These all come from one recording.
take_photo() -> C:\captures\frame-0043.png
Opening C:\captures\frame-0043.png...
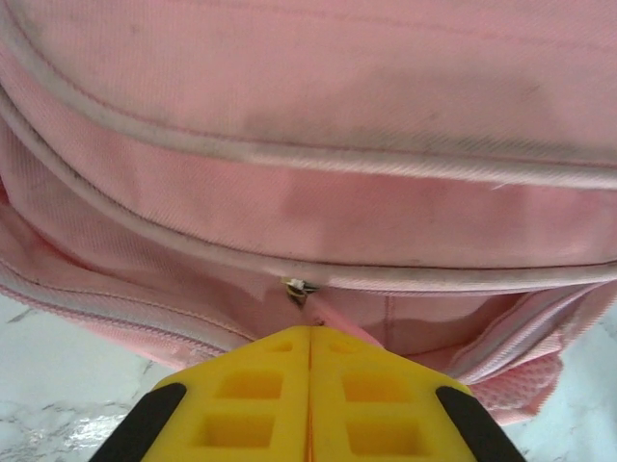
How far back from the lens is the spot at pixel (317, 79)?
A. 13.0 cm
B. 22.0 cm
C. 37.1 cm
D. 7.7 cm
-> D
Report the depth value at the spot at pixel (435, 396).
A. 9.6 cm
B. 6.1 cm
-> B
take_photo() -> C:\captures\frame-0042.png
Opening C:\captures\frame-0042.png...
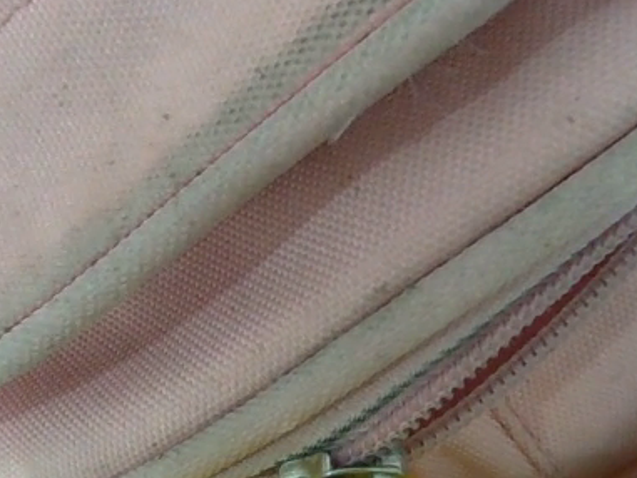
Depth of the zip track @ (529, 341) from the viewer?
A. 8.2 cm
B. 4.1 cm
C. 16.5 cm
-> A
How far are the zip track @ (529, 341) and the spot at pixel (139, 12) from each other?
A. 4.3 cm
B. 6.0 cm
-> B
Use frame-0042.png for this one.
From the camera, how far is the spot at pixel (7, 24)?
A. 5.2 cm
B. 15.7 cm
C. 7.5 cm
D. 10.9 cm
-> C
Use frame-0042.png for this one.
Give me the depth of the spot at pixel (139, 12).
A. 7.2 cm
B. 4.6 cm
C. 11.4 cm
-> A
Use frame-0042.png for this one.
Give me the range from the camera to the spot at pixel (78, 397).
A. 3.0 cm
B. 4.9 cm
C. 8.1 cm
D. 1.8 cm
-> C
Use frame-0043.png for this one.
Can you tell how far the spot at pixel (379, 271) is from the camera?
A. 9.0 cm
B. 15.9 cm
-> A
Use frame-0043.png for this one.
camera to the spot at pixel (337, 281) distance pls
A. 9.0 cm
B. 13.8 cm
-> A
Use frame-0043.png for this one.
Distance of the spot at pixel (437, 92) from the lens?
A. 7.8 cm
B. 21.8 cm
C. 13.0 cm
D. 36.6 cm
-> A
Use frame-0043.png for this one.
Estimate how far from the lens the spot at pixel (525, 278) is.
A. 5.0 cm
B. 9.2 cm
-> B
